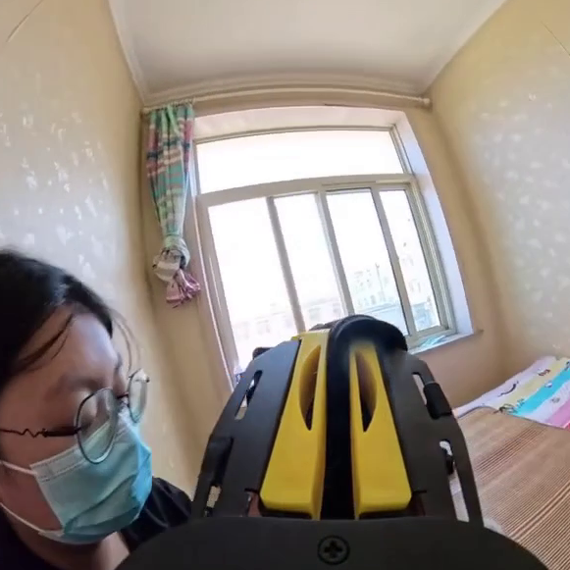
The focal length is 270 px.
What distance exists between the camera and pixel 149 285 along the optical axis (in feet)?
5.55

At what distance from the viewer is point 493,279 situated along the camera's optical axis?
6.076ft

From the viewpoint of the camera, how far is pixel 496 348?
181.2 cm

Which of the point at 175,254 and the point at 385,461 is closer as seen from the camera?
the point at 385,461

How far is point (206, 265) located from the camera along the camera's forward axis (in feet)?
6.26

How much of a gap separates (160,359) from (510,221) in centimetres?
259.4

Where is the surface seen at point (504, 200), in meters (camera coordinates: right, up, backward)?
(1.584, 0.722, -1.615)

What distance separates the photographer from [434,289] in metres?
2.09

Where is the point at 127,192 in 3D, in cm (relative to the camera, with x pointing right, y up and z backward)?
(-97.3, 58.9, -155.4)

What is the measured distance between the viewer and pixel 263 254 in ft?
6.58

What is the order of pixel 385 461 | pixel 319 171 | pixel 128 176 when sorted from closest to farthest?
1. pixel 385 461
2. pixel 128 176
3. pixel 319 171

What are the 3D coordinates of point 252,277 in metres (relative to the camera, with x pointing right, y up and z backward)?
(-0.230, 0.058, -1.969)

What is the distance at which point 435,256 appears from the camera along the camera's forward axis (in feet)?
6.87

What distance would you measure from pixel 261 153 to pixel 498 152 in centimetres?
182.4

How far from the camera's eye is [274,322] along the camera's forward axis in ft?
6.31

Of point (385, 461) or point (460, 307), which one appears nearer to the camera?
point (385, 461)

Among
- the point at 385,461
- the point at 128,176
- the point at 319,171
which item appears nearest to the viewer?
the point at 385,461

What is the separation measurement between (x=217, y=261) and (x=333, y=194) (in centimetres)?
102.7

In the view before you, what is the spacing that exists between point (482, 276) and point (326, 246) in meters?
1.32

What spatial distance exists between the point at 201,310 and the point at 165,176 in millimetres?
893

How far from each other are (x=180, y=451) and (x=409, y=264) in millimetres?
2142

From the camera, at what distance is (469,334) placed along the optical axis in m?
1.82

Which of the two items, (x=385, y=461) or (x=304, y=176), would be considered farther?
(x=304, y=176)
